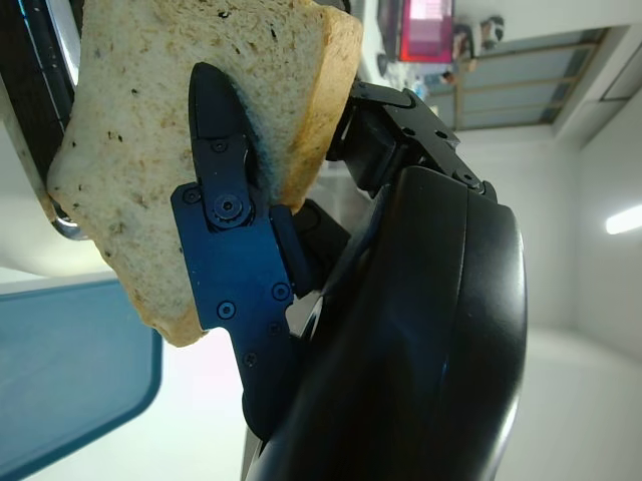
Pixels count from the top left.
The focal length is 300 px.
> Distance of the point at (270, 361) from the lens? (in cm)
7.0 centimetres
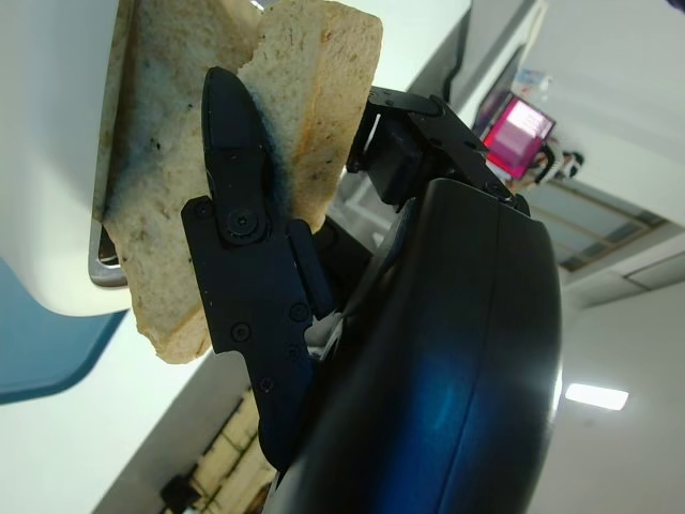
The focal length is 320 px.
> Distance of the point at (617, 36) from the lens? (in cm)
187.8 centimetres
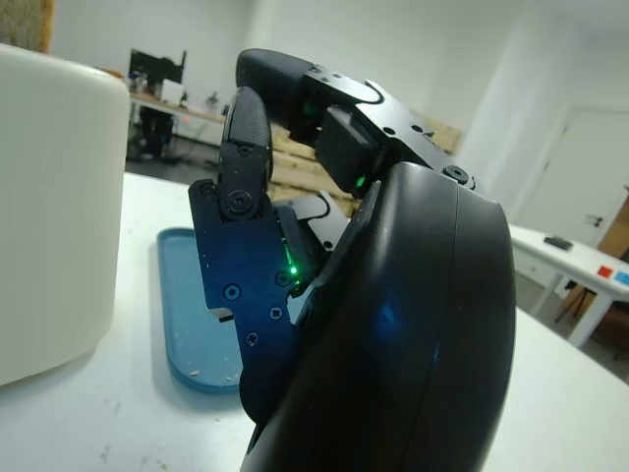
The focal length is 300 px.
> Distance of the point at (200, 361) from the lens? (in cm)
21.8 centimetres
